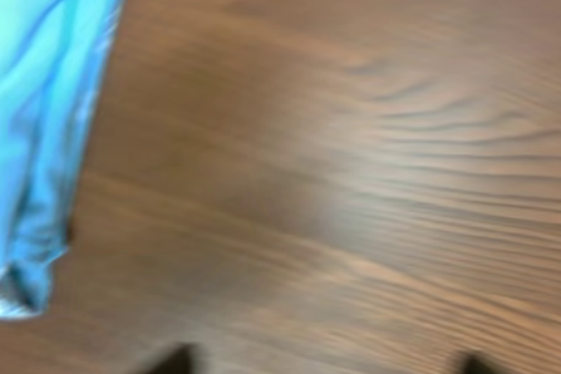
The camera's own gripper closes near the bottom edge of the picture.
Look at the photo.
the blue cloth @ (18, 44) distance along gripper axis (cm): 15.0
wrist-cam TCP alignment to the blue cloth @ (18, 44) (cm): left: 15.7 and up: 6.3
